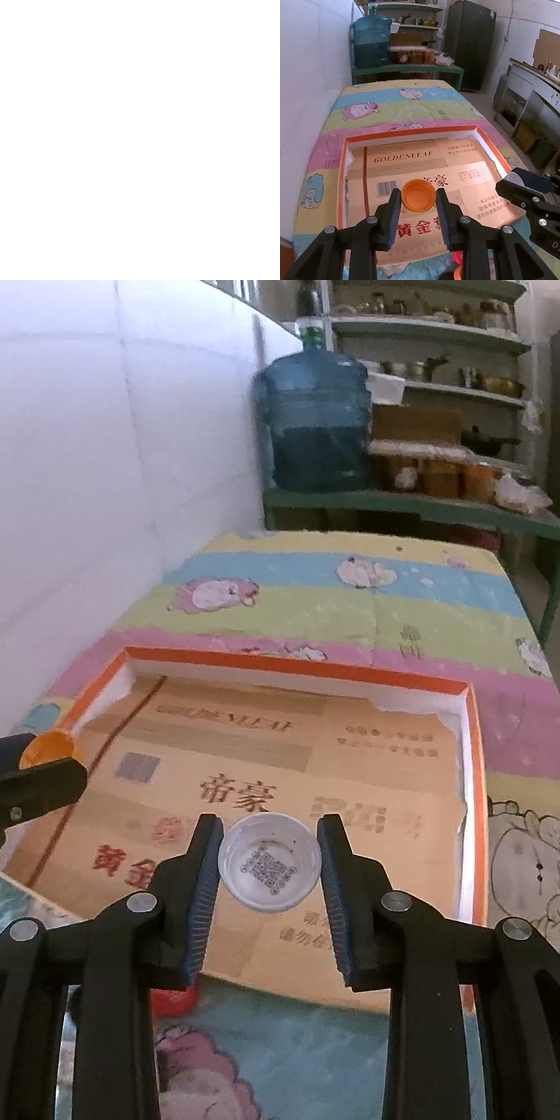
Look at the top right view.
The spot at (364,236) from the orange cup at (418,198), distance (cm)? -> Around 6.4 cm, point to point.
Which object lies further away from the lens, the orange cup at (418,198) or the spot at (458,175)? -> The spot at (458,175) is the more distant one.
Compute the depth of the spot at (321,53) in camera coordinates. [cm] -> Roughly 31.6 cm.
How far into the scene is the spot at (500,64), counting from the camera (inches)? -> Around 69.2 in.
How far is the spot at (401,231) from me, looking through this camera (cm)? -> It's roughly 16.7 cm from the lens.
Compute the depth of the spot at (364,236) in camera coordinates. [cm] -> That's 5.8 cm.
